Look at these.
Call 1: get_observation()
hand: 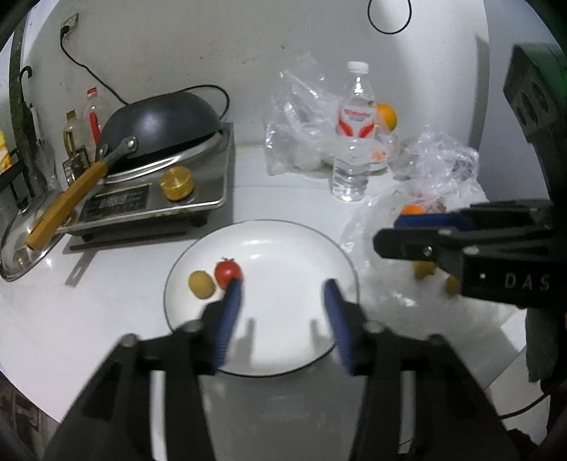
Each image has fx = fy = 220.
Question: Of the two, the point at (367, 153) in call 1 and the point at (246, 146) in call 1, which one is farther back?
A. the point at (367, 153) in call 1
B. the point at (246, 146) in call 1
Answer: B

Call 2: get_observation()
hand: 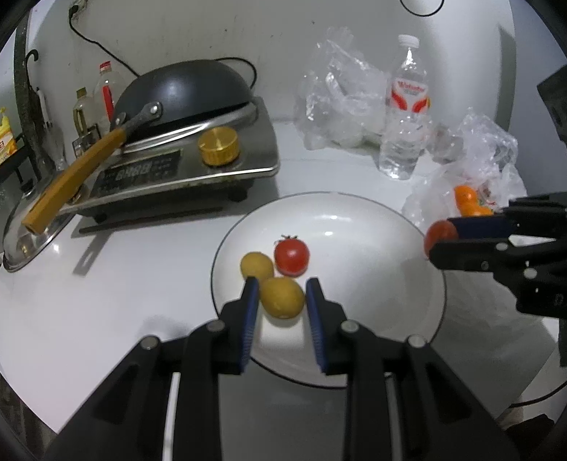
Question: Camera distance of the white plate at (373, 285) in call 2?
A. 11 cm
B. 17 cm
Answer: B

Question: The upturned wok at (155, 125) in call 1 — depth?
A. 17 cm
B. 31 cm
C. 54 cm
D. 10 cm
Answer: B

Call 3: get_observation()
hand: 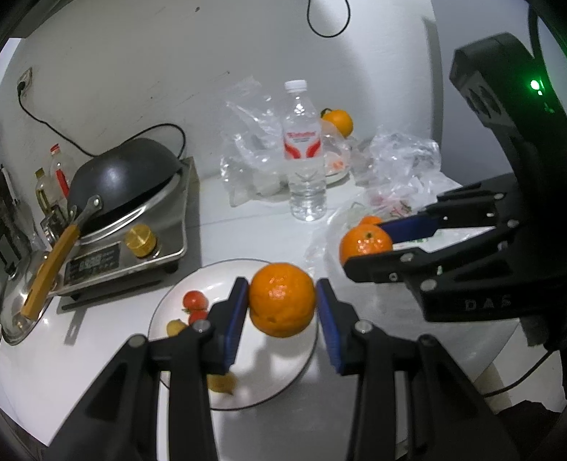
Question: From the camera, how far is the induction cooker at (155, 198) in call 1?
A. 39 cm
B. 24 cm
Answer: B

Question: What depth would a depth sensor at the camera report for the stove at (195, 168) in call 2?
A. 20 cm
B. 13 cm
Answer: A

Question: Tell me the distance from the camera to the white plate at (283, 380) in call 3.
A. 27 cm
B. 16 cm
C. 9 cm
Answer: B

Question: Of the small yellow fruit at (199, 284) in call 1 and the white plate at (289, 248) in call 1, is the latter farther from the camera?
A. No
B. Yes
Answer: B

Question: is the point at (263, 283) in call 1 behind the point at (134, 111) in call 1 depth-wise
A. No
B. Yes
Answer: A

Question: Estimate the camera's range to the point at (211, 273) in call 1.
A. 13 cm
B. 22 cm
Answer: B

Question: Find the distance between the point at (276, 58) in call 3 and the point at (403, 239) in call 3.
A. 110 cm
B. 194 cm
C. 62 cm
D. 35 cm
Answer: C

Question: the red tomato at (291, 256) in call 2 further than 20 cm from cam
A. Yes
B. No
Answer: B

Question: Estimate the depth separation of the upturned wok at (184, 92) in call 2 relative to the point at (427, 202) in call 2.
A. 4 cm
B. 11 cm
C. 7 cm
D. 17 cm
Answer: A

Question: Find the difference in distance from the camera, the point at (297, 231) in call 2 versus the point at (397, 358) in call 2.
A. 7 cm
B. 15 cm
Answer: B

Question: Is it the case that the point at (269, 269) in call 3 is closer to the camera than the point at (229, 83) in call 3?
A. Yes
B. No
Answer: A

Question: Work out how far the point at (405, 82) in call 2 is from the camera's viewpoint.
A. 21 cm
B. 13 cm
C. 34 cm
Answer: A

